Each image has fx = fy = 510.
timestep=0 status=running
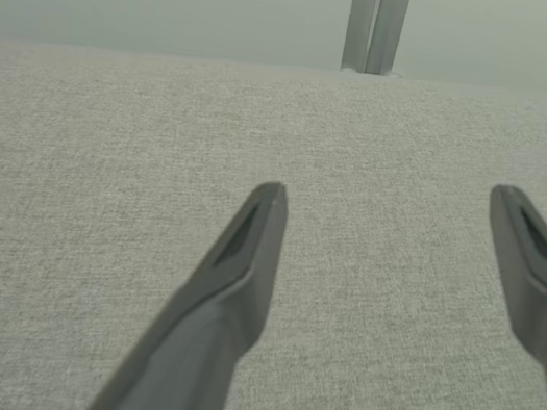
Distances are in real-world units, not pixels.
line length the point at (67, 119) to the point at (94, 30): 41.0 cm.
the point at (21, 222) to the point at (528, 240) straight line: 21.5 cm.
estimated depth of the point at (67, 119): 30.2 cm.
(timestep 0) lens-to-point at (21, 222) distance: 23.8 cm.
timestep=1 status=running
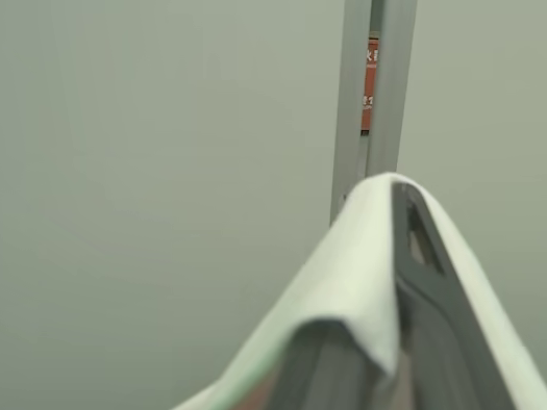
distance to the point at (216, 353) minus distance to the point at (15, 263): 9.2 cm.
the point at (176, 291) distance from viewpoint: 62.4 cm.
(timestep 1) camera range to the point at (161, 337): 64.4 cm.
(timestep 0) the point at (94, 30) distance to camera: 66.0 cm.
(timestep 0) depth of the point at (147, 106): 32.1 cm.
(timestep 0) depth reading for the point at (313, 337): 20.1 cm.
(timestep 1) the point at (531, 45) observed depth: 58.0 cm.
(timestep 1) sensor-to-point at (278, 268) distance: 63.9 cm.
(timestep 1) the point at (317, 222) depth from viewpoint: 62.5 cm.
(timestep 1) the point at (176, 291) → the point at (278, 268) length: 11.8 cm.
